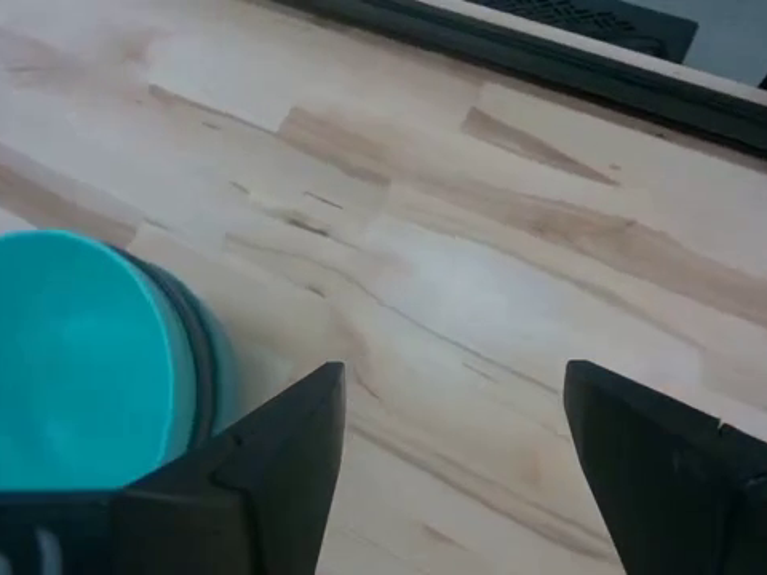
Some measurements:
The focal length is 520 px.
- Once the photo is flipped top to bottom, which side of the frame holds the teal-green bowl located at (x=43, y=368), left or right?
- Left.
- Someone facing the camera is told to glance toward the teal-green bowl located at (x=43, y=368). With 12 o'clock straight ahead, should they glance nearer 3 o'clock or 9 o'clock?
- 3 o'clock.
